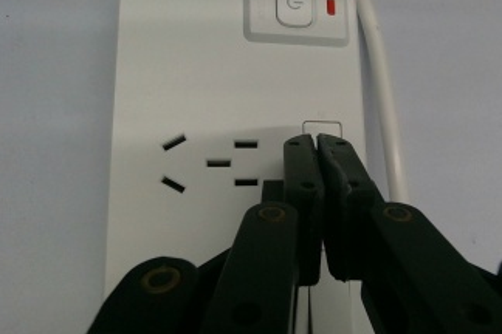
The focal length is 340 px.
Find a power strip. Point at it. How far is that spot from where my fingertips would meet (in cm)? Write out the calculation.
Where the fingertips would meet: at (321, 166), depth ≈ 11.2 cm
Power strip: at (237, 70), depth ≈ 11.6 cm
Forward = object depth - fingertip depth = 11.6 - 11.2 = 0.4 cm
Right of the fingertips ≈ -2.8 cm
Down from the fingertips ≈ -3.3 cm
Straight-line distance = sqrt(forward^2 + right^2 + down^2) = sqrt(0.4^2 + (-2.8)^2 + (-3.3)^2) = 4.3 cm
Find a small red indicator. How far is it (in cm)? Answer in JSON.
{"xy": [330, 6], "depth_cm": 12.4}
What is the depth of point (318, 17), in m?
0.123
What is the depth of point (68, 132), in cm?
12.7
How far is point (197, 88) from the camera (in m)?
0.113
